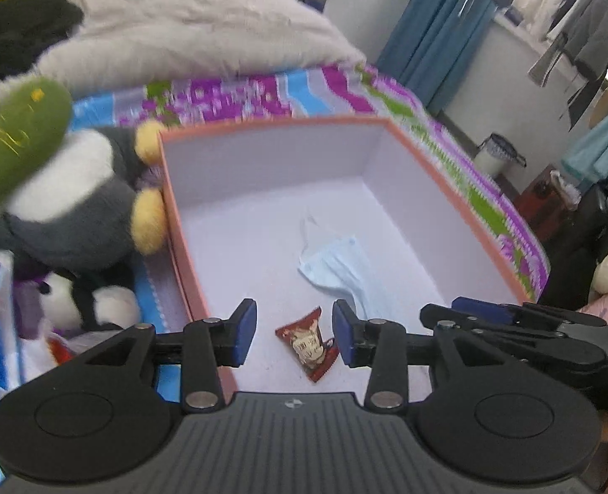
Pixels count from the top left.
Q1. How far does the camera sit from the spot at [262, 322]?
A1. 32 cm

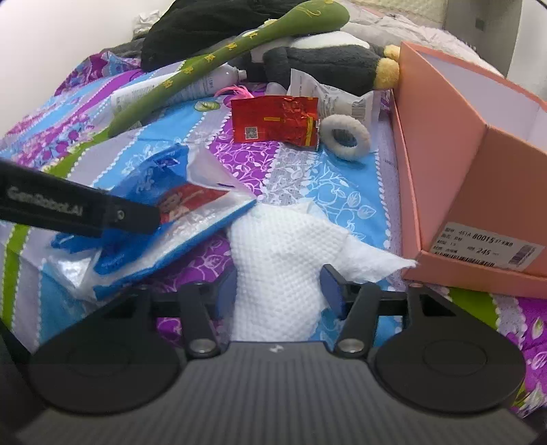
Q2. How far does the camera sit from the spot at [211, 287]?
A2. 10 cm

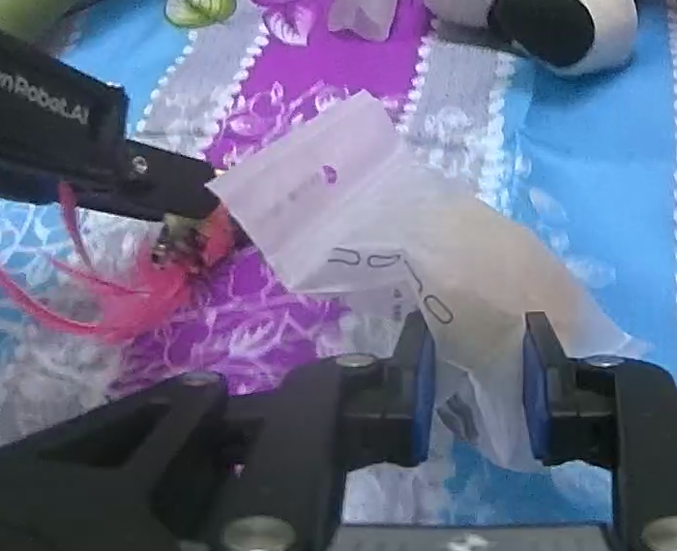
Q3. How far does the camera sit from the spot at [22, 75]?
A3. 13 cm

